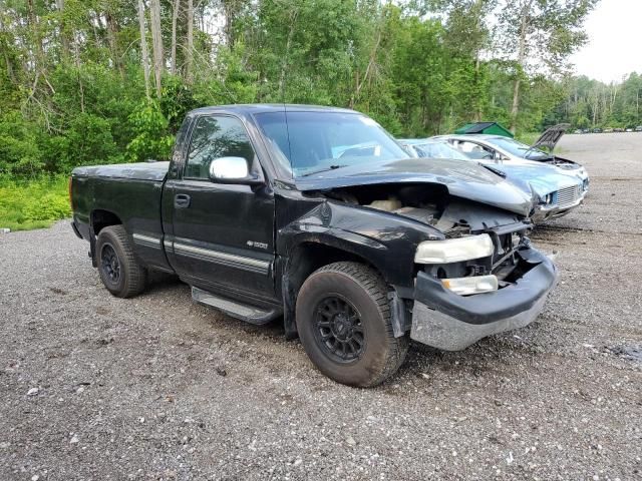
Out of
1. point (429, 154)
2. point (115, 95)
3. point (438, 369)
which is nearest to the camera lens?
point (438, 369)

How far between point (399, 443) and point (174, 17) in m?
19.7

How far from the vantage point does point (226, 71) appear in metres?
17.1

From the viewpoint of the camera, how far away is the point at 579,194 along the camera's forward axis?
27.0 ft

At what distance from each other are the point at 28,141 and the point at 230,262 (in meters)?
13.9

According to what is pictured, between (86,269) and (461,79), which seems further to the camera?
(461,79)

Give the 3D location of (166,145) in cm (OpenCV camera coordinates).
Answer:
(-454, -278, 1385)

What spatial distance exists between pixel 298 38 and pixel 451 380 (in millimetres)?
25958

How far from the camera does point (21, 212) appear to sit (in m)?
11.3

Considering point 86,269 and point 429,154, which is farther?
point 429,154

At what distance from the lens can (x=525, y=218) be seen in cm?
342

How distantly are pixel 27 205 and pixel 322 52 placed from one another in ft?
60.8

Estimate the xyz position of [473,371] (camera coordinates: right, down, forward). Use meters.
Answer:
(1.11, 0.95, 3.42)

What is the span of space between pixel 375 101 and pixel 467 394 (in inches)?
1195

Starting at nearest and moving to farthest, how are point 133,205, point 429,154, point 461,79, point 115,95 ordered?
point 133,205 < point 429,154 < point 115,95 < point 461,79

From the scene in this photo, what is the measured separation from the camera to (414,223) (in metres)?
2.86

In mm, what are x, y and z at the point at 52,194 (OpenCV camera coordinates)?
(-7133, -1213, 12570)

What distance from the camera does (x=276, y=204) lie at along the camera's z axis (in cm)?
343

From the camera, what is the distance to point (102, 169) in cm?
535

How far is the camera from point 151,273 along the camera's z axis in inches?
215

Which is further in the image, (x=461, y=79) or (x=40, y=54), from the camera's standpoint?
(x=461, y=79)

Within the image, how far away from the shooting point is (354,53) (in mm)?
27156

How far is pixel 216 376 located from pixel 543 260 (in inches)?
103
